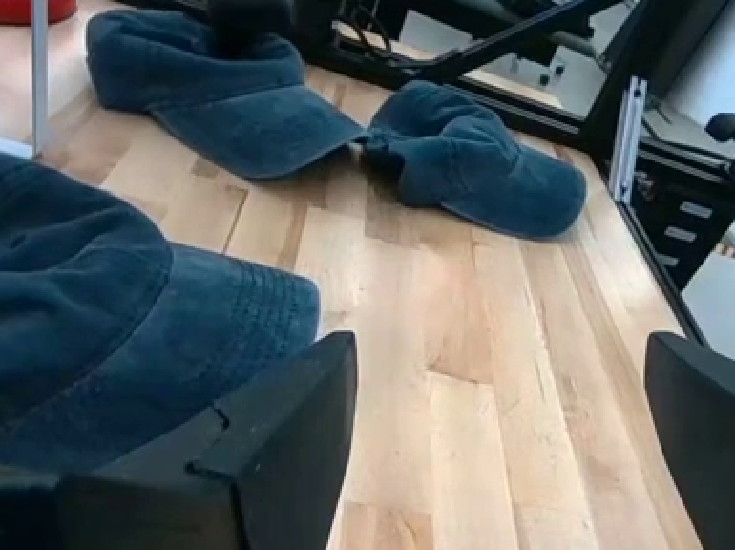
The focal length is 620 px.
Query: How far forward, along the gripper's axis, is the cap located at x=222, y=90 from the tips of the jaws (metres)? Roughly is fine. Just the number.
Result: 0.40
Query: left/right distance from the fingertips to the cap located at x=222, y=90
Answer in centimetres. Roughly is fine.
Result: left: 19
